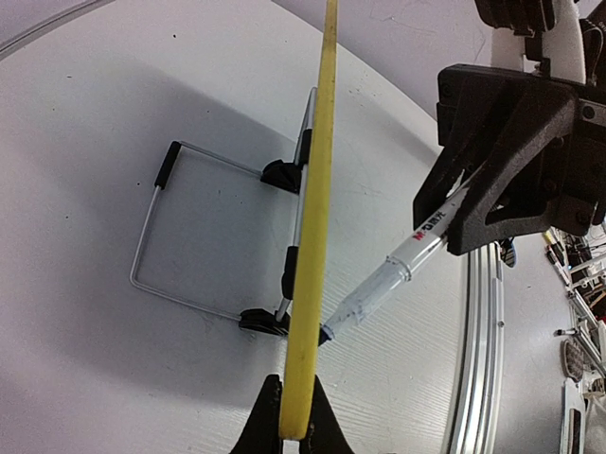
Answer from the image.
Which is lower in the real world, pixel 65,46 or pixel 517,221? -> pixel 65,46
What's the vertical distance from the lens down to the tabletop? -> 26.4 centimeters
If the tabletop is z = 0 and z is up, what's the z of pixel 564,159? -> 24.8 centimeters
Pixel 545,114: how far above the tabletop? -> 25.3 centimeters
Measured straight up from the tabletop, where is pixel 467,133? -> 22.2 centimeters
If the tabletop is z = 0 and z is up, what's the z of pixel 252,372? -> 0.0 centimeters
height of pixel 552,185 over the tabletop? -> 23.6 centimeters
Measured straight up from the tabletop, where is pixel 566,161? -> 24.8 centimeters
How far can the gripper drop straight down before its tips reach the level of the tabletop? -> 16.8 centimeters
